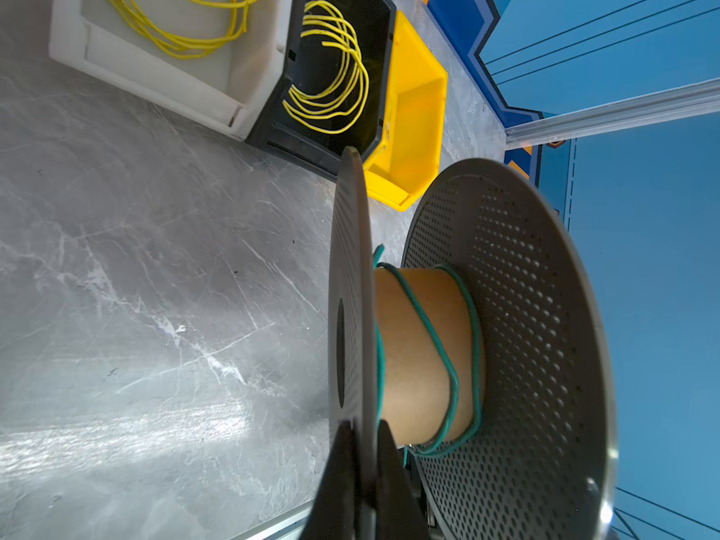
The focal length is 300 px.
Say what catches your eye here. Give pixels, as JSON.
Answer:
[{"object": "teal wire", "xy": [476, 345]}]

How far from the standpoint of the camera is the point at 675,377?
58.8 cm

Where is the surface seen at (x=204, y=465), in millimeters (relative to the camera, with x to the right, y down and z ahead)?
(-146, 172, 289)

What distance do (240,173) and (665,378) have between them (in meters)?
0.837

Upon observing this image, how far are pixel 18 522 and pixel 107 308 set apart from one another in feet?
0.448

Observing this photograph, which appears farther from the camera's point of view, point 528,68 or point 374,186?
point 528,68

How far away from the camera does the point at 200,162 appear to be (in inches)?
10.49

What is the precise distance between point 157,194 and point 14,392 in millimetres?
151

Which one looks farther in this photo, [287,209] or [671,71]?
[671,71]

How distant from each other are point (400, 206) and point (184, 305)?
0.939 ft

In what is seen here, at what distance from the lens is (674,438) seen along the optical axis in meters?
0.580

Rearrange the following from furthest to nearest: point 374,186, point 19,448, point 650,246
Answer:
point 650,246, point 374,186, point 19,448

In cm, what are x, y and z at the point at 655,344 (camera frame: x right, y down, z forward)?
(60.5, 14.1, 61.3)

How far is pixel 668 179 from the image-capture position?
633mm

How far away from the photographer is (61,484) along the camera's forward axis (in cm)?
21.8

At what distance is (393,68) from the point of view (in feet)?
1.313

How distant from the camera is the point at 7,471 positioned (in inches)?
7.85

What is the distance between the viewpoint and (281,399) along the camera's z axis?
1.129 ft
